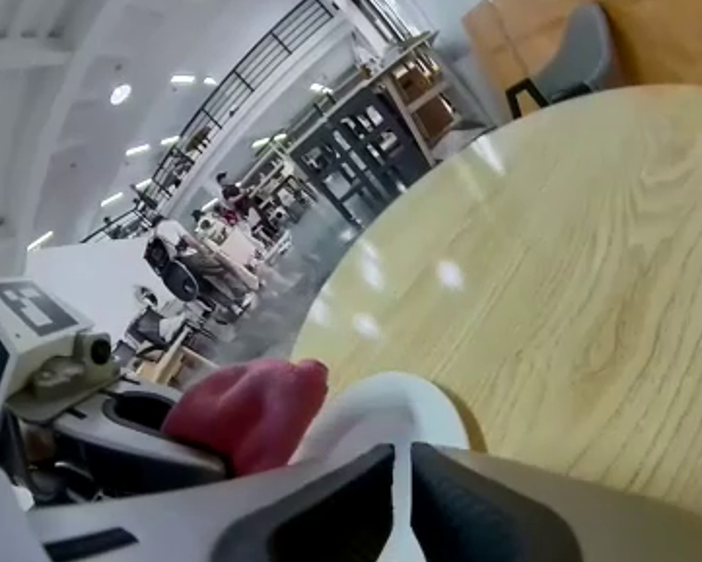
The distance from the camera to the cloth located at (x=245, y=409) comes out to 15.7 cm.
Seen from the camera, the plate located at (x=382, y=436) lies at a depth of 19.5 cm.
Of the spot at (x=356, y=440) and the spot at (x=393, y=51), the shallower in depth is the spot at (x=356, y=440).
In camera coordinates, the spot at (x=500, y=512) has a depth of 5.8 cm.
